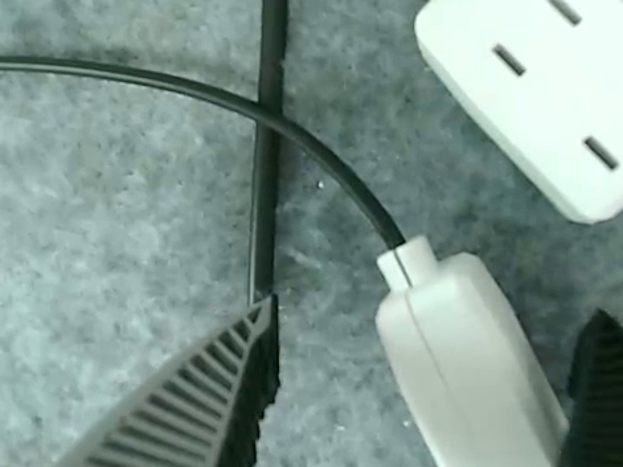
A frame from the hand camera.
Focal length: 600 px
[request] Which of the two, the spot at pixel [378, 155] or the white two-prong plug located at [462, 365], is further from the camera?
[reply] spot at pixel [378, 155]
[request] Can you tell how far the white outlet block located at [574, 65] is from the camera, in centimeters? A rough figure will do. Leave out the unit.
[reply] 10
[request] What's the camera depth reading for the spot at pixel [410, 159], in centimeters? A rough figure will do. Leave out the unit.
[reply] 12
